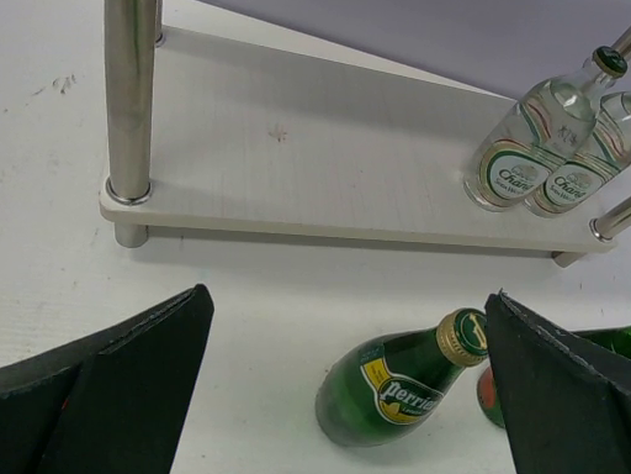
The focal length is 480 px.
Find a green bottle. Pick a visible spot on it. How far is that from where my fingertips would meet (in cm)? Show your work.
Where the fingertips would meet: pixel (346, 302), depth ≈ 14.9 cm
Green bottle: pixel (380, 393), depth ≈ 28.7 cm
Forward = object depth - fingertip depth = 28.7 - 14.9 = 13.8 cm
Right of the fingertips ≈ 1.5 cm
Down from the fingertips ≈ 7.0 cm
Total distance = √(forward² + right² + down²) = √(13.8² + 1.5² + 7.0²) = 15.5 cm
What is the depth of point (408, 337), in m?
0.28
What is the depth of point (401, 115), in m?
0.49
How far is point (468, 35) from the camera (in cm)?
61.2
